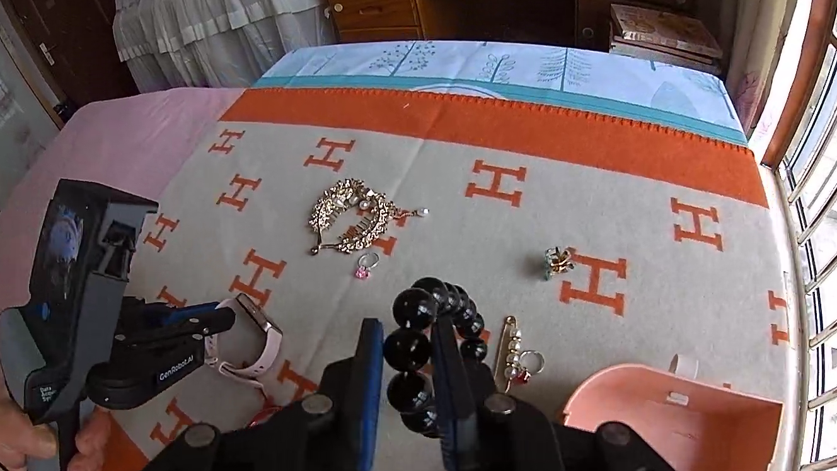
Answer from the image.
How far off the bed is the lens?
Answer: around 235 millimetres
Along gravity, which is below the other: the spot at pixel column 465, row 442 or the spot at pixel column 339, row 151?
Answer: the spot at pixel column 339, row 151
